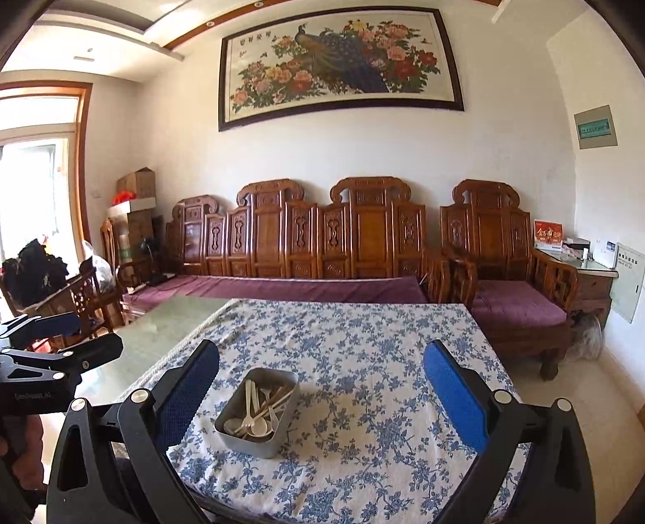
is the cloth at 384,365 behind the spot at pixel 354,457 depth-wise Yes
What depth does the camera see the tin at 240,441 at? 34.2 cm
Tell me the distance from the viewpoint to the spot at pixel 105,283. 147.0 cm
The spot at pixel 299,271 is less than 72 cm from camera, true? No
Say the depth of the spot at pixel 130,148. 197.9 cm
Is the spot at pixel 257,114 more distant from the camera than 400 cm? No
